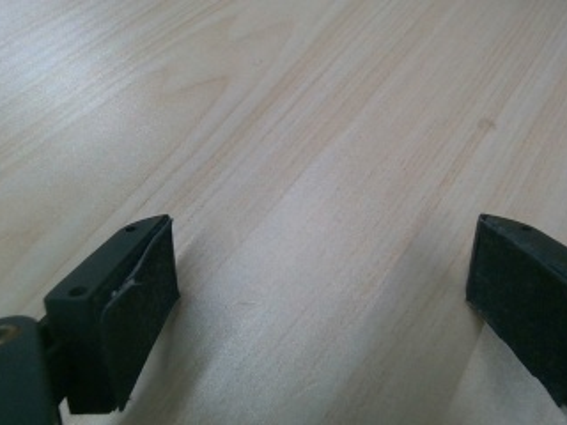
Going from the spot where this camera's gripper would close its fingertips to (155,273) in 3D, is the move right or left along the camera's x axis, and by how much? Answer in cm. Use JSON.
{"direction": "left", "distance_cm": 3.7}

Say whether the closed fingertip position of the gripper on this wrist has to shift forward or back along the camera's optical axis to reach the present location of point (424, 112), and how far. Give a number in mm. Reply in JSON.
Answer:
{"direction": "forward", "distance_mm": 22}

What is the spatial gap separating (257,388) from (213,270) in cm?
3.3

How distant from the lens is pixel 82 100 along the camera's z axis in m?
0.139

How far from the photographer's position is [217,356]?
0.095 meters

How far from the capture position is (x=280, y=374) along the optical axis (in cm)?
9.3

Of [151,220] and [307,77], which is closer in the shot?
[151,220]

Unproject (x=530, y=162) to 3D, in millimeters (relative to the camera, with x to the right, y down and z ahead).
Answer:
(81, -17, 125)

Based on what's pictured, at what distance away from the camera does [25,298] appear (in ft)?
0.337

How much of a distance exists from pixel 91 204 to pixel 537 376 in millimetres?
120

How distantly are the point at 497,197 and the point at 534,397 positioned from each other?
5.7 cm

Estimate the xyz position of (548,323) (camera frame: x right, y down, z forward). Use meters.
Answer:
(0.046, 0.019, 0.066)

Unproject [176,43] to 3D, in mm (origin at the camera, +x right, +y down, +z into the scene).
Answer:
(-43, -68, 154)

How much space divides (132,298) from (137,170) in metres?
0.064

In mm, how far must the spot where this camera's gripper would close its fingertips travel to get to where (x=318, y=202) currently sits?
11

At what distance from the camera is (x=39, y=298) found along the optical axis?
103mm

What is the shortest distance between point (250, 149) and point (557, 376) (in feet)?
0.321

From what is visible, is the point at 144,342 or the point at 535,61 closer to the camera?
the point at 144,342

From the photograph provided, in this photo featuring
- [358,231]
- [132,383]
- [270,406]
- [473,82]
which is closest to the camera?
[132,383]

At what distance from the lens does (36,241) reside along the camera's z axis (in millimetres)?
111

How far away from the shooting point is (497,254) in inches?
3.11

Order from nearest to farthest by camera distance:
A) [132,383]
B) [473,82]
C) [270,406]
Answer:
[132,383]
[270,406]
[473,82]

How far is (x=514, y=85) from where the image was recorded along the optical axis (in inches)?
5.62

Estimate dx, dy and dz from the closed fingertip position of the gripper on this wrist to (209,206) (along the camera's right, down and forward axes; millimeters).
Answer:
(-32, -9, 3)

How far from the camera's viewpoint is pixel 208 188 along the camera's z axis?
12.0 cm

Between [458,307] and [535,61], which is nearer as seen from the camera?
[458,307]
